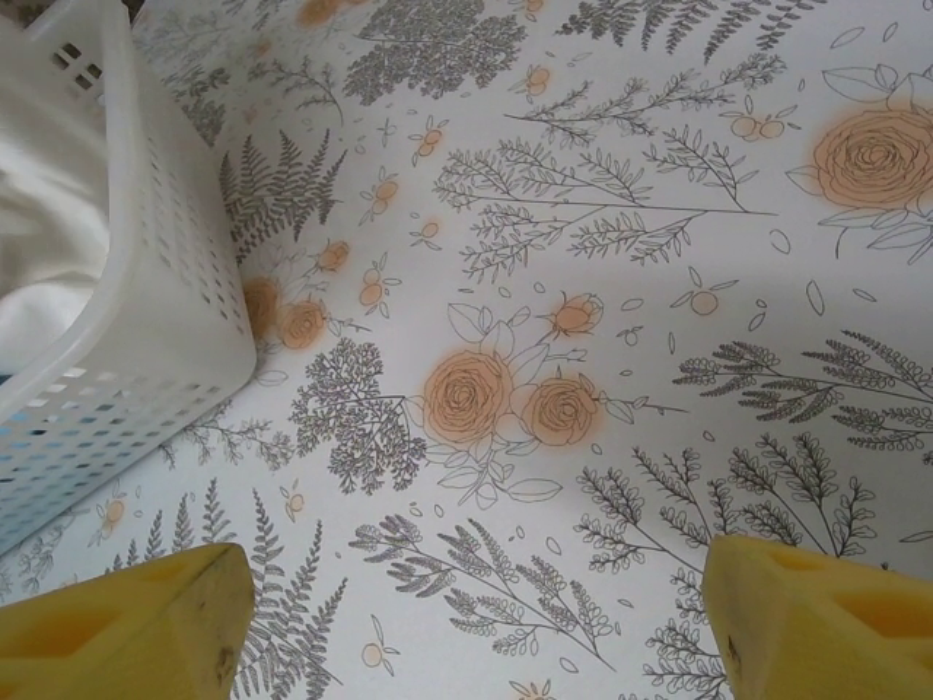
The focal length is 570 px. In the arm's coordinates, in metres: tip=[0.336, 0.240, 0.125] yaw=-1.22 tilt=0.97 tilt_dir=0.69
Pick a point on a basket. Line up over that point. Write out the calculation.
Basket: at (156, 349)
Where the gripper would land: (622, 593)
Gap right in the picture: about -0.154 m
Gap up in the picture: about 0.091 m
Picture right, in the arm's axes = (cos(yaw), sin(yaw)) = (cos(-1.22), sin(-1.22)) = (0.344, -0.939)
Picture up, in the arm's axes = (-sin(yaw), cos(yaw)) = (0.939, 0.344)
Move = gap right * picture right + gap up * picture up = -0.154 * (0.344, -0.939) + 0.091 * (0.939, 0.344) = (0.032, 0.176) m
Target = tip + move = (0.336, 0.240) + (0.032, 0.176) = (0.368, 0.416) m
Distance to move = sqrt(0.032^2 + 0.176^2) = 0.179 m
Lined up already (within 0.02 m)? 0.179 >= 0.02, so no
